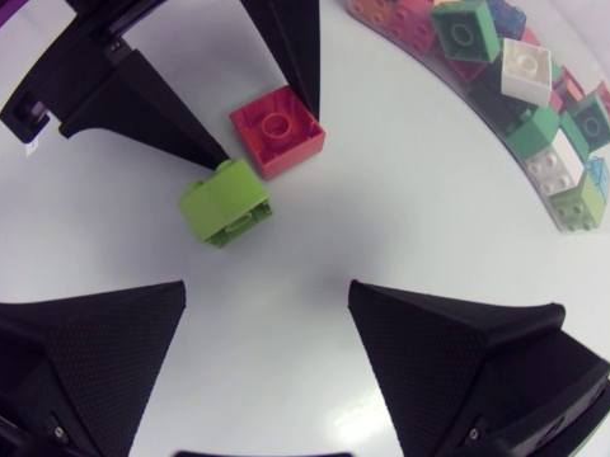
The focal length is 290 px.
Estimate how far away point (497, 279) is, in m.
0.121
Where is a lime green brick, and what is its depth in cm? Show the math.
Position in the image: (224, 202)
Edges: (189, 226), (258, 181)
Size in pixels = √((258 − 189)² + (226 − 181)²) = 82 px
True size ≈ 3.2 cm
Distance = focal length × true size / size in pixels = 290 × 3.2 / 82 = 11.3 cm
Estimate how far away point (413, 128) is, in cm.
14.2
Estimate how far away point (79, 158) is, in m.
0.153
